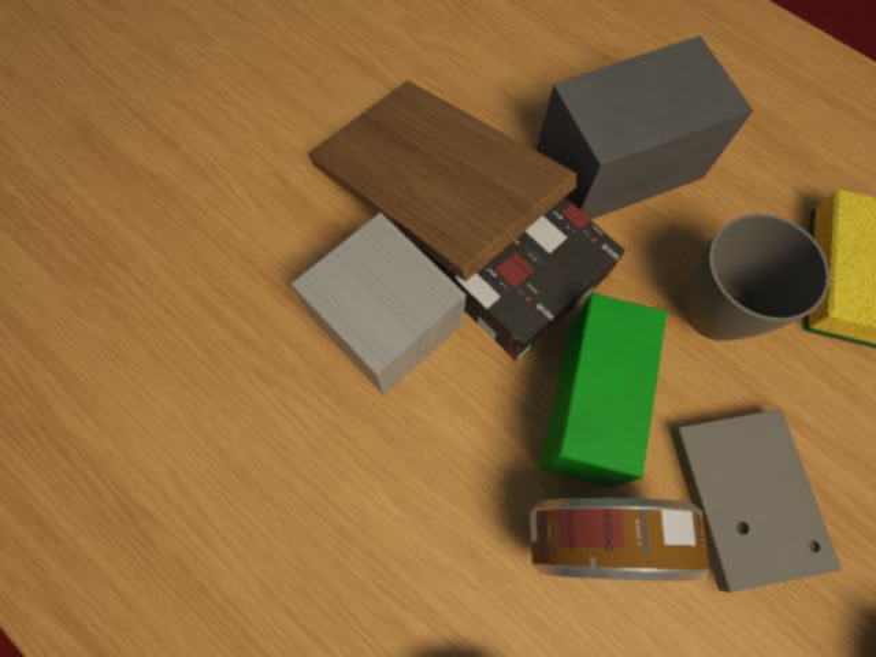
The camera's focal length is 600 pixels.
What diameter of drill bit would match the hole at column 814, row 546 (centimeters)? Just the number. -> 0.6
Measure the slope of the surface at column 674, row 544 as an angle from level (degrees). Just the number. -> 20
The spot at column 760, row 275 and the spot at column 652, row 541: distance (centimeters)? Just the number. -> 20.2
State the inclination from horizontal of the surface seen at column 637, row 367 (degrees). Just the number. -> 0
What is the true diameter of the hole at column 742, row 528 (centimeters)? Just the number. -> 0.7
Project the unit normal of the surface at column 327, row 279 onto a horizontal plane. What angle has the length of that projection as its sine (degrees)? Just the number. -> 0
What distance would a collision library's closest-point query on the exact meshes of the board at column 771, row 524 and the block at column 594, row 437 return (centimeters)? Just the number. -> 3.0
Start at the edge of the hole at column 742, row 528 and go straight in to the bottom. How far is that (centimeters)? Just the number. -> 0.6
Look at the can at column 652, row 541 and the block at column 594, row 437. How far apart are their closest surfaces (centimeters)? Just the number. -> 1.1
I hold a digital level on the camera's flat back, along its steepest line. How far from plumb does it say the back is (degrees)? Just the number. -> 70
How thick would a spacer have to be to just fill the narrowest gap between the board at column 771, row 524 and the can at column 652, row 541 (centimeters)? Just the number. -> 2.4
